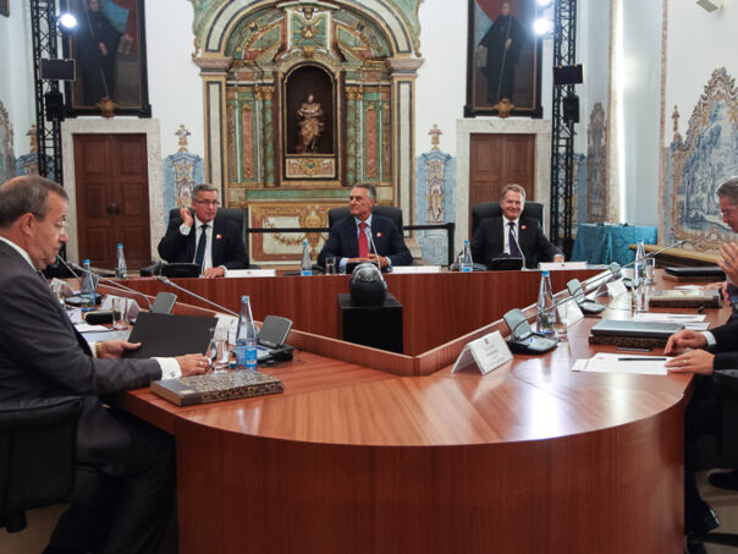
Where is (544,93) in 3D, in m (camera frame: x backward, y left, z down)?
(-10.24, -2.50, -2.61)

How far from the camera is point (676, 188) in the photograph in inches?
303

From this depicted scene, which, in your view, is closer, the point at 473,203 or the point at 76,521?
the point at 76,521

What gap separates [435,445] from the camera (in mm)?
1546

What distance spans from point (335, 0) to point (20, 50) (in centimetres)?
428

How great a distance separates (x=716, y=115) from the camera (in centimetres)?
676

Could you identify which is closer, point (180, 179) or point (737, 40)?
point (737, 40)

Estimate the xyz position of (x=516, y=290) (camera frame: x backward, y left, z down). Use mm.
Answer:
(-4829, -989, 90)

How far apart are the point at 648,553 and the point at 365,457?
0.73 metres

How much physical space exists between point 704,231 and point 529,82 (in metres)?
4.02

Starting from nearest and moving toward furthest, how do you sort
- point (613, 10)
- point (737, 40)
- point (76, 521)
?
point (76, 521) → point (737, 40) → point (613, 10)

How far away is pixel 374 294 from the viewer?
12.1ft

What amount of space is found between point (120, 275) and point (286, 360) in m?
2.51

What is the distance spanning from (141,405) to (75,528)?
0.63 meters

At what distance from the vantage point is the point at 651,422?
67.9 inches

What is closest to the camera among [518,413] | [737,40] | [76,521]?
[518,413]

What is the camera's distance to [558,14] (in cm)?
994

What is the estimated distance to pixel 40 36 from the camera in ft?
31.7

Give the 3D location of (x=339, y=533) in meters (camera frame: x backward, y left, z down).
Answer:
(-1.59, 0.07, 0.56)

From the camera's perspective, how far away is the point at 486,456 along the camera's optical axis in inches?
60.9

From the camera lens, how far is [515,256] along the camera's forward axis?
583 centimetres

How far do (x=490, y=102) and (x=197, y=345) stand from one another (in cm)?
848

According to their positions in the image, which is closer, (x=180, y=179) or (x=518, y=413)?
(x=518, y=413)
